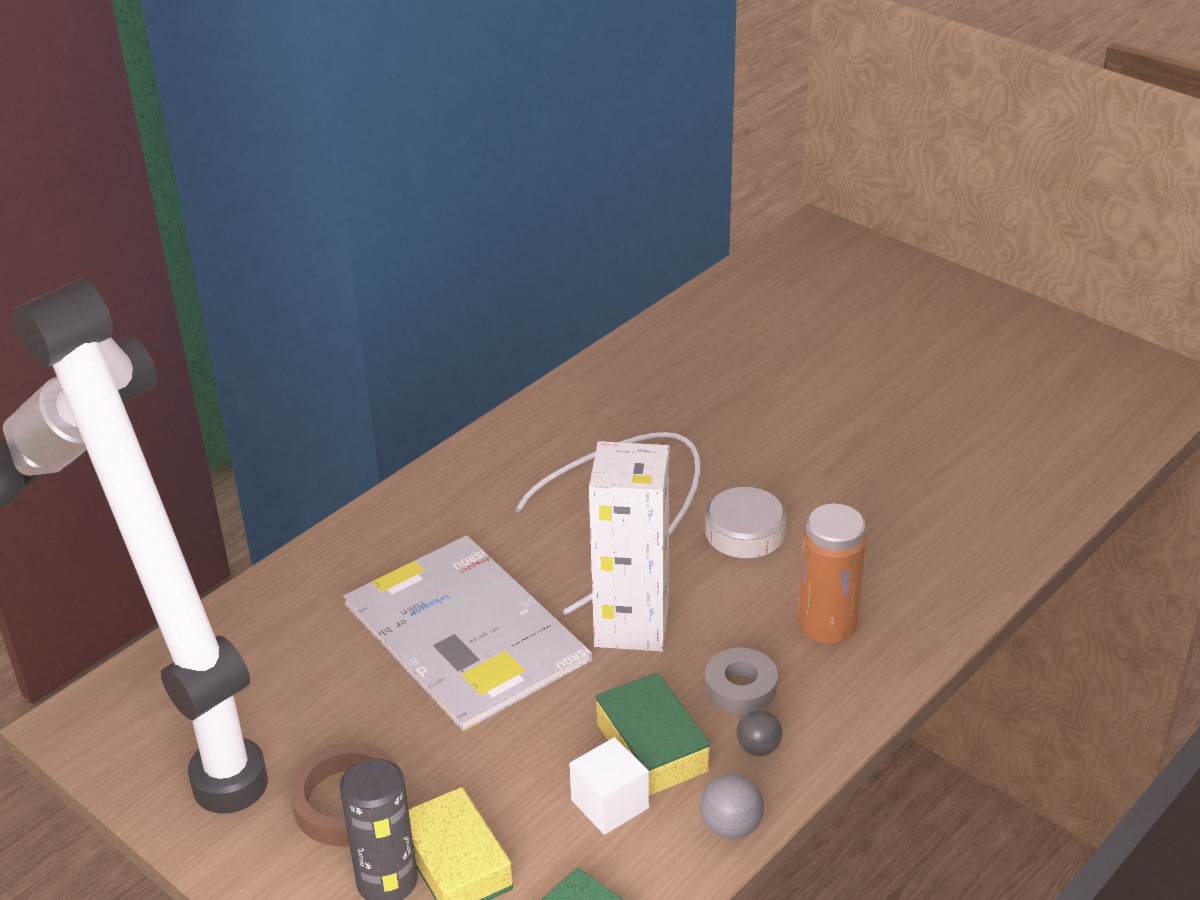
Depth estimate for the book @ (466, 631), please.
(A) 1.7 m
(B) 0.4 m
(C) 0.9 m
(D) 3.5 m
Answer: A
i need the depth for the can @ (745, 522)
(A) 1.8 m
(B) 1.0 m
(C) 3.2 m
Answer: A
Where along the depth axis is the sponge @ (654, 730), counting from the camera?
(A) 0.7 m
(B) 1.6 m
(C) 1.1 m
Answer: B
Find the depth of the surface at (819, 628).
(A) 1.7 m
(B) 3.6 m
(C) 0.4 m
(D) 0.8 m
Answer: A
